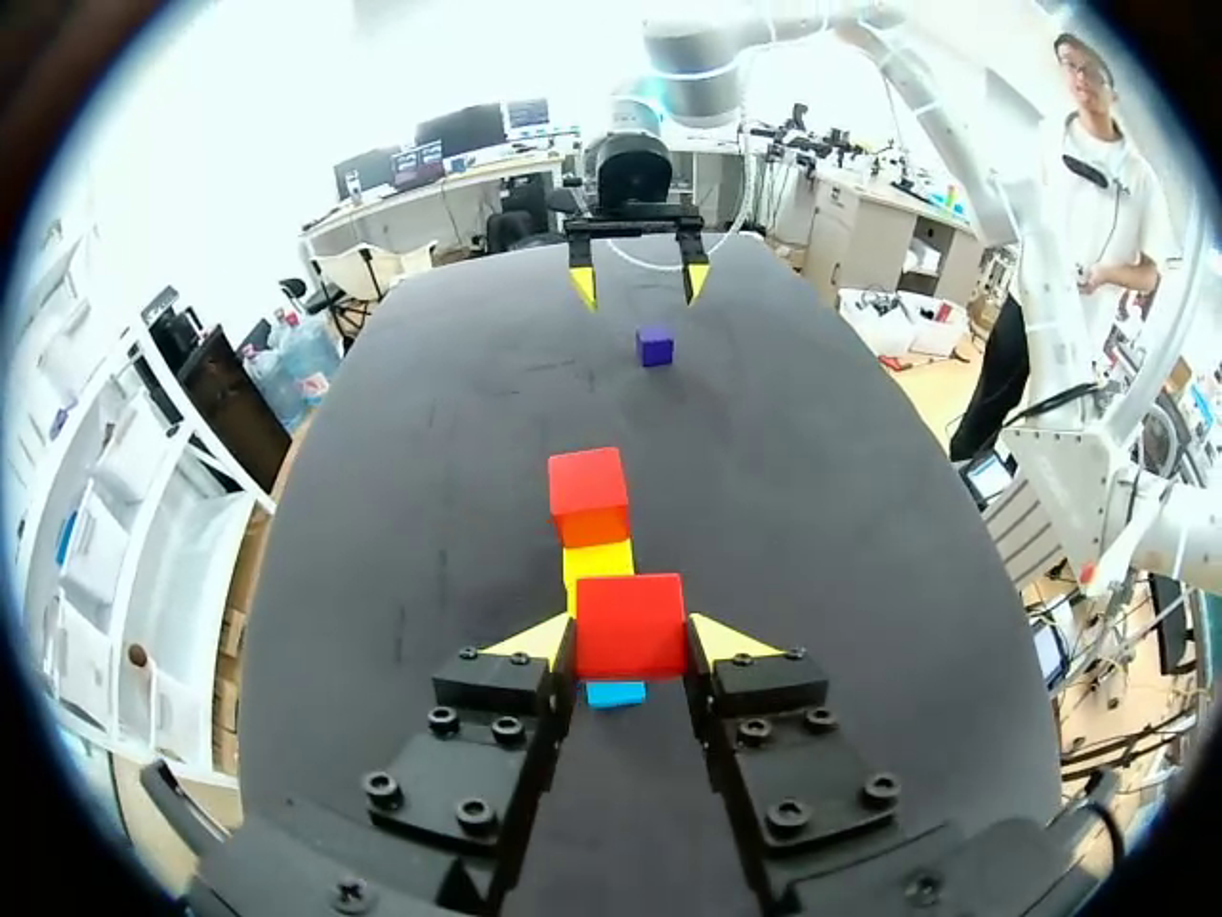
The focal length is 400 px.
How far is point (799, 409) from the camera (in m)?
0.356
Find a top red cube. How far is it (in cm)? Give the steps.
Pixel: (587, 488)
Edges: (581, 451), (595, 543)
Apparent size = √((595 − 581)² + (543 − 451)²) = 93 px
True size ≈ 4.0 cm
Distance = focal length × true size ÷ apparent size = 400 × 4.0 ÷ 93 = 17.2 cm
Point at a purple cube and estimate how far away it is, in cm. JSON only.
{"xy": [655, 342], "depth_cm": 37.4}
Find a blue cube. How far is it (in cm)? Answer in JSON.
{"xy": [604, 696], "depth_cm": 18.6}
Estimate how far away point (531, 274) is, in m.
0.554
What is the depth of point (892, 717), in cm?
18.3
